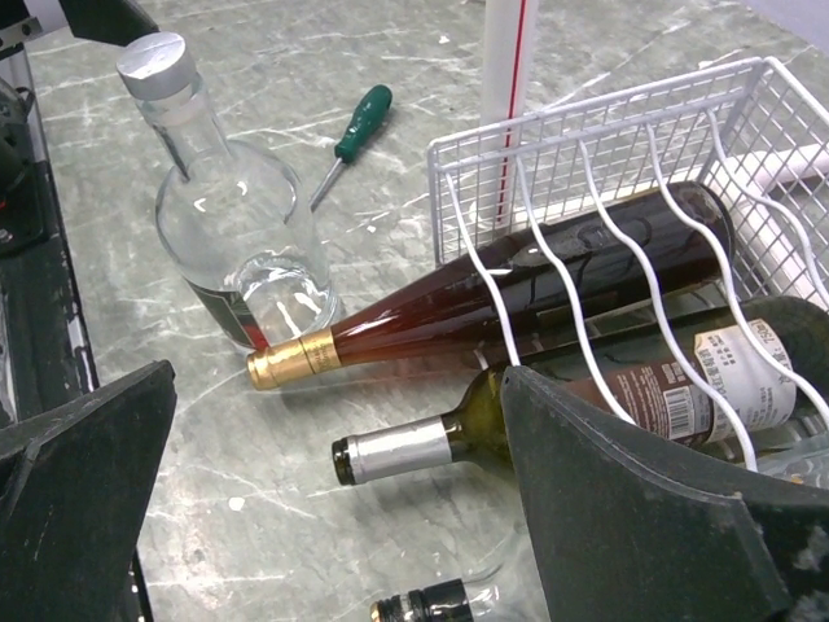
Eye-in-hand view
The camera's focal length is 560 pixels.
depth to the silver cap located at (157, 68) (centimeters):
24
fingertip-to-gold cap located at (302, 357) lateral offset (centimeters; positive means right):
-3
measured fingertip distance to the green screwdriver located at (374, 104) (centimeters):
43
the silver cap located at (157, 68) horizontal side vs hand:
left
end effector tip to the rack located at (724, 126) distance (centimeters):
33
